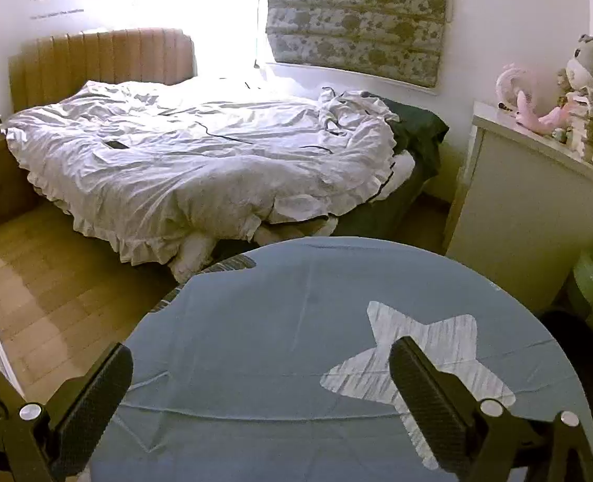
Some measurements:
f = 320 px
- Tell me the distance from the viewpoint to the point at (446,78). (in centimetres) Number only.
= 156.2
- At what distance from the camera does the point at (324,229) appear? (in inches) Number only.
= 30.3
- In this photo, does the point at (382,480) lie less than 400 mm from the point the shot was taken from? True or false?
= true
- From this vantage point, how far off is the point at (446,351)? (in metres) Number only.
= 0.328
